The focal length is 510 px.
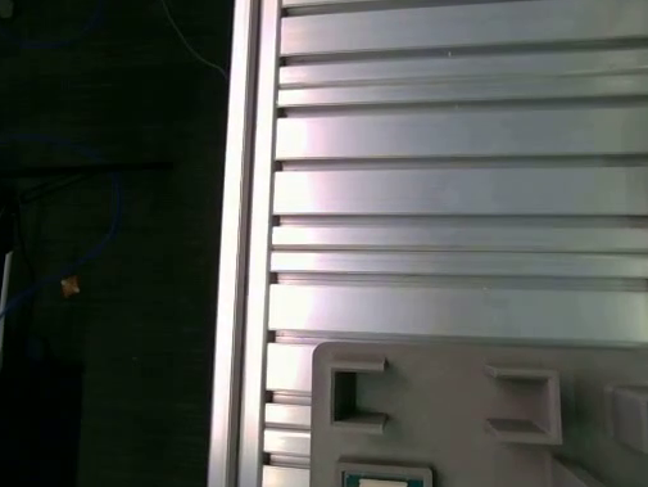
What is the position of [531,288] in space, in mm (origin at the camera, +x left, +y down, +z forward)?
(-132, 29, 327)

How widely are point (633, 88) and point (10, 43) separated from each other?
1.461 metres

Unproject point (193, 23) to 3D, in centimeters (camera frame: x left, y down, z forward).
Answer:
(32.8, -55.0, 125.3)

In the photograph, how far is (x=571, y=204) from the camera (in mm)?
330

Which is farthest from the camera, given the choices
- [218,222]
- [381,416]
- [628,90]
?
[218,222]

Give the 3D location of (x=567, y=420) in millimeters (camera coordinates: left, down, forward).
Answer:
(-149, 109, 314)

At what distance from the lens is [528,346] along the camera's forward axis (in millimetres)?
321

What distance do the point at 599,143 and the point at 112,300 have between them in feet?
3.654

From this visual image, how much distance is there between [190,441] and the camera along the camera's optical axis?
3.732 feet

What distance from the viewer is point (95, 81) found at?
1.251 meters

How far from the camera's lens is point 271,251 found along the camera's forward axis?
0.346 m

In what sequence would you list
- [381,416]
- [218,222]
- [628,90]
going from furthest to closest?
[218,222], [628,90], [381,416]

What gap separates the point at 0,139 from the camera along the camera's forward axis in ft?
4.134

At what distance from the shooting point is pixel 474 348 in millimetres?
322

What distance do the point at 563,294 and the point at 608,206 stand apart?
6.4 cm

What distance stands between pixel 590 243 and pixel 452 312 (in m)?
0.099

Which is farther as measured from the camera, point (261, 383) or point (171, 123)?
point (171, 123)

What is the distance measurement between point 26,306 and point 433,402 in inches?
46.35

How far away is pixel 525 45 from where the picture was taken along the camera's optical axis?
34.1cm

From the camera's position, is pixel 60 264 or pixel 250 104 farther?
pixel 60 264

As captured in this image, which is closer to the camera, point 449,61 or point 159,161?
point 449,61

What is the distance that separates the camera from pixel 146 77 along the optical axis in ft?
4.077

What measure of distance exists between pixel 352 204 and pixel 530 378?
15.3 centimetres
